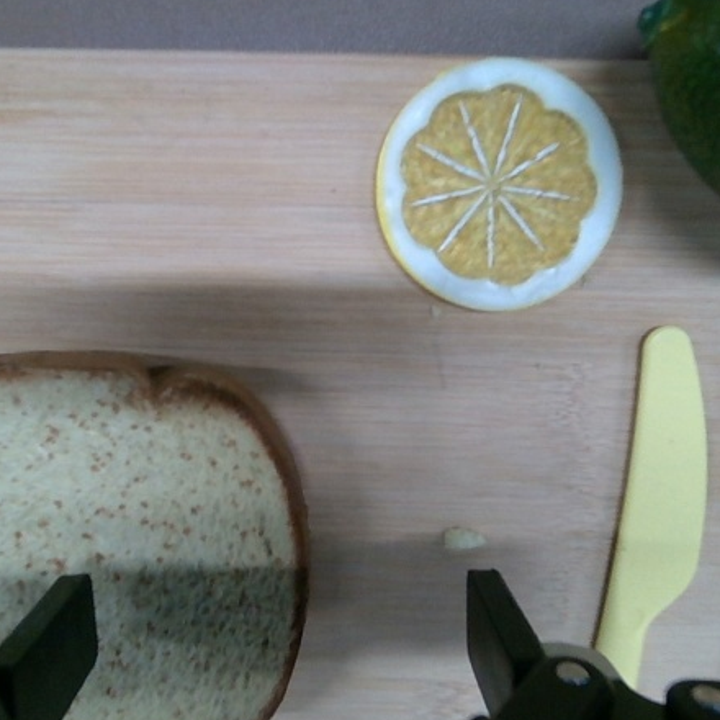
Is the tool tip left of the lemon slice at <503, 185>?
1. Yes
2. No
1
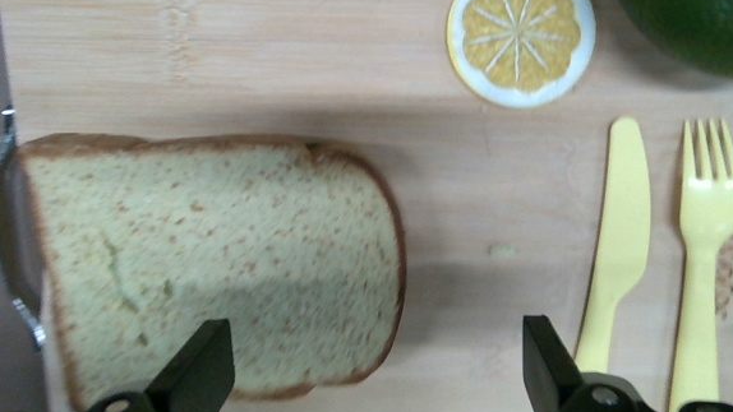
Is the tool tip left of the slice?
1. Yes
2. No
2
